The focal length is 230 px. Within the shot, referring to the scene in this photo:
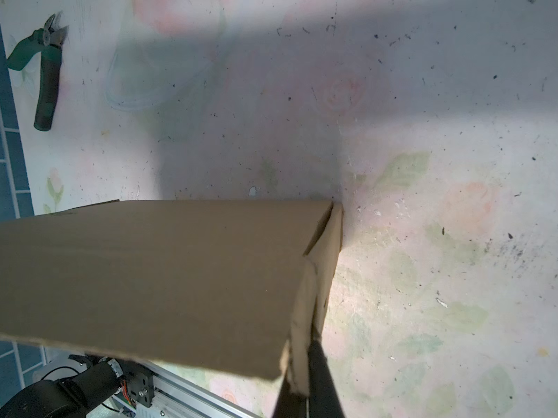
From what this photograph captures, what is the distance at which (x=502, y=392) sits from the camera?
0.190 m

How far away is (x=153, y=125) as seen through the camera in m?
0.361

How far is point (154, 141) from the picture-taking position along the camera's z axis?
36.5 cm

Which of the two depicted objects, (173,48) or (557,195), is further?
(173,48)

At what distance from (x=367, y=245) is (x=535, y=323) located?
0.490 feet

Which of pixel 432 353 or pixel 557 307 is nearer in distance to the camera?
pixel 557 307

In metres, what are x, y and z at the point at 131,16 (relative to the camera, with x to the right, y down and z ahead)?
(-0.196, -0.243, 0.354)

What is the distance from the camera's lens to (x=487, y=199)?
0.182 m

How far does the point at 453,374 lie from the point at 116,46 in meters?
0.571

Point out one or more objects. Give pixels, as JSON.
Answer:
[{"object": "box", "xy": [145, 271]}]

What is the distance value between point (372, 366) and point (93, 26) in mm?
581

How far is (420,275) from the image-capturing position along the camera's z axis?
21.3 cm

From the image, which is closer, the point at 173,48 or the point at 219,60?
the point at 219,60

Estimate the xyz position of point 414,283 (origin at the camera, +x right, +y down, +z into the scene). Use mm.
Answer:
(134, 69, 216)

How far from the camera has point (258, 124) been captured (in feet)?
0.917

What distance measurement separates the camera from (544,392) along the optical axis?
0.174 m

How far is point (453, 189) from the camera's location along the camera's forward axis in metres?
0.193

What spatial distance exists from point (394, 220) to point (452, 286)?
0.077 metres
